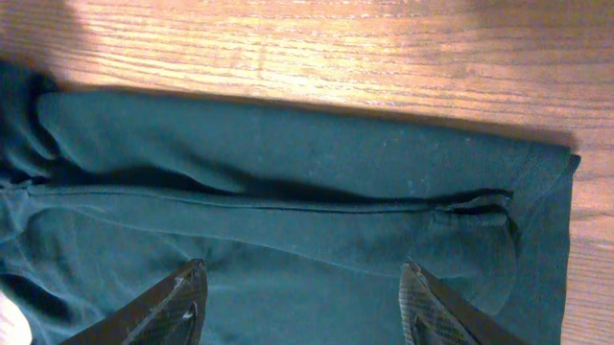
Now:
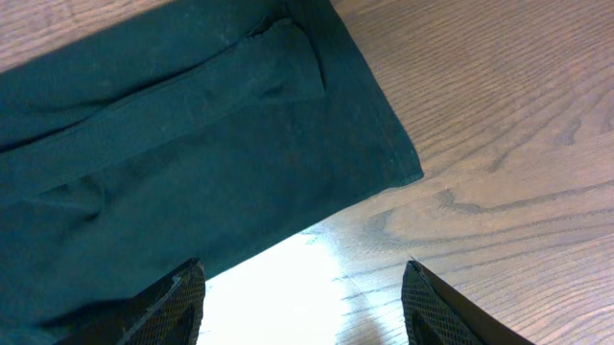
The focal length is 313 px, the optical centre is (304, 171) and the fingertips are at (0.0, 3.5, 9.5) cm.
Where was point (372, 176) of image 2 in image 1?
out of view
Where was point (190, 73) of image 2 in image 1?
[354, 210]
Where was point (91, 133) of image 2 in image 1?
[221, 213]
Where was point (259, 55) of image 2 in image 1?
[447, 250]
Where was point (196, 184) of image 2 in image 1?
[294, 297]
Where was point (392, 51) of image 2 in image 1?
out of view
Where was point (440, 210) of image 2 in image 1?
out of view
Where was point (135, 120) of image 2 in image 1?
[270, 225]
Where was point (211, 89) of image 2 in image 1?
[366, 239]
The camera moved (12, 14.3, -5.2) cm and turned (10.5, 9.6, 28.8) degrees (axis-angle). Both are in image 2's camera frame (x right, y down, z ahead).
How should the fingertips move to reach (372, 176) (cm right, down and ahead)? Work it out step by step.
Match in image 1: out of view, so can't triangulate
Estimated depth ≈ 29.4 cm
Right of the camera = (x − centre x) × depth / focal length = (372 − 304) × 29.4 / 313 = 6.4 cm
Down from the camera = (y − centre y) × depth / focal length = (176 − 171) × 29.4 / 313 = 0.5 cm
Offset = (right, down, depth) − fingertips = (6.4, 0.5, 29.4) − (0.0, 3.5, 9.5) = (6.4, -3.0, 19.9) cm
Is that point where the fingertips would close? no
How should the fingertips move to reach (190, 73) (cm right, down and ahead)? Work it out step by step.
Match in image 1: (354, 210)
Lens distortion: small
With the camera's turn undone = (354, 210) rotated by (-10.5, -9.6, -28.8) degrees = (331, 250)
Parallax in y = 250 − 73 = 177 px
Pixels from centre = 250 − 171 = 79 px
Depth = (focal length × move down − pixels from centre × move ahead) / parallax = (313 × 14.3 − 79 × (-5.2)) / 177 = (4475.9 − (-410.8)) / 177 = 4886.7 / 177 = 27.6 cm
Right of the camera = (x − centre x) × depth / focal length = (190 − 304) × 27.6 / 313 = -10.1 cm
Down from the camera = (y − centre y) × depth / focal length = (73 − 171) × 27.6 / 313 = -8.6 cm
Offset = (right, down, depth) − fingertips = (-10.1, -8.6, 27.6) − (0.0, 3.5, 9.5) = (-10.1, -12.1, 18.1) cm
Is that point where the fingertips would close? no
